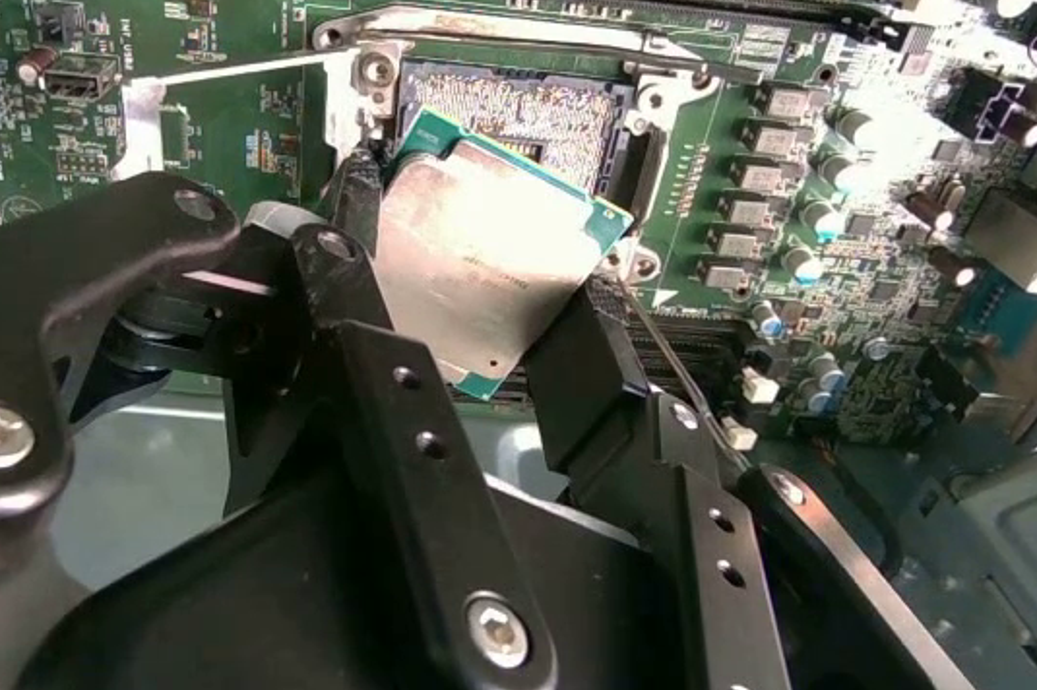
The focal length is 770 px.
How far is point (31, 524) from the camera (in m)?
0.062
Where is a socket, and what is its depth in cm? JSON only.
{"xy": [526, 128], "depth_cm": 20.0}
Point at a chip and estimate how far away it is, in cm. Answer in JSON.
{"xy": [479, 266], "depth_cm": 14.5}
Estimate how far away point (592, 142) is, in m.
0.203
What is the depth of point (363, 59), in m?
0.187
